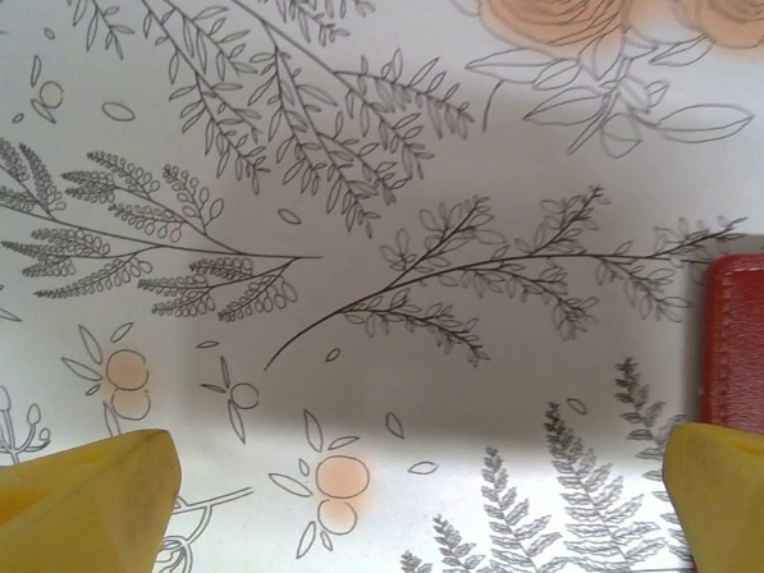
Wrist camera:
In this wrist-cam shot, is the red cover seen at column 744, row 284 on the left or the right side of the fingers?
Right for the red cover seen at column 744, row 284.
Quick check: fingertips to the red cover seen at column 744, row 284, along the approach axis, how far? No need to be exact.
Around 3cm to go.
